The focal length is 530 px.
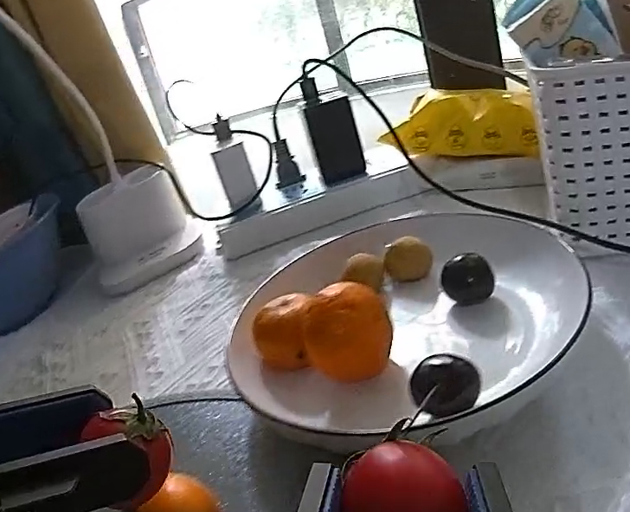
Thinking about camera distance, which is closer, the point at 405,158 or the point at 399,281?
the point at 399,281

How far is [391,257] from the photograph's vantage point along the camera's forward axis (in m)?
0.30

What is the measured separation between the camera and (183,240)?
0.46 metres

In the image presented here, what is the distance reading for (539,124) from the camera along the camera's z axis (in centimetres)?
27.2

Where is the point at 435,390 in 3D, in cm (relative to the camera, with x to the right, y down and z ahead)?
(4.5, 5.1, 19.4)

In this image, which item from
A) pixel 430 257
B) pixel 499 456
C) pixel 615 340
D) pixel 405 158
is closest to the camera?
pixel 499 456

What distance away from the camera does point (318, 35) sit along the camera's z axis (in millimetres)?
1843

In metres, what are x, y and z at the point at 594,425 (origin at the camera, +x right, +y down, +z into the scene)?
(0.109, 0.065, 0.181)

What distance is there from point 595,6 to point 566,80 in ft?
0.18

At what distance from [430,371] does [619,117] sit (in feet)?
0.55

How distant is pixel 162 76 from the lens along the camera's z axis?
2.00 meters

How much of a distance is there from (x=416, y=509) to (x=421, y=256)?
0.682ft

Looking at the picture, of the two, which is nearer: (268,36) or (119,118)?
(119,118)

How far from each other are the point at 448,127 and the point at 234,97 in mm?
1772

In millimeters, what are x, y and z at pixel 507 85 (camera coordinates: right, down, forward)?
(174, -167, 464)

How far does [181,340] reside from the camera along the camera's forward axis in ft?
1.12

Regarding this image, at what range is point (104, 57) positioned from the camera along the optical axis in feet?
1.44

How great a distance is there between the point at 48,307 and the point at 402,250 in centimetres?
35.1

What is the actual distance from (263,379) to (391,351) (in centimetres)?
6.4

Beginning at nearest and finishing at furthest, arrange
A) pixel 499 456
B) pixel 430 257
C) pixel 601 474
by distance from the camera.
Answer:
pixel 601 474, pixel 499 456, pixel 430 257

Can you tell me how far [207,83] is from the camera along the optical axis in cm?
201.1

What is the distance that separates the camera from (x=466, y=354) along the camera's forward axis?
0.774ft

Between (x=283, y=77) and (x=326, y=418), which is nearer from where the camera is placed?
(x=326, y=418)
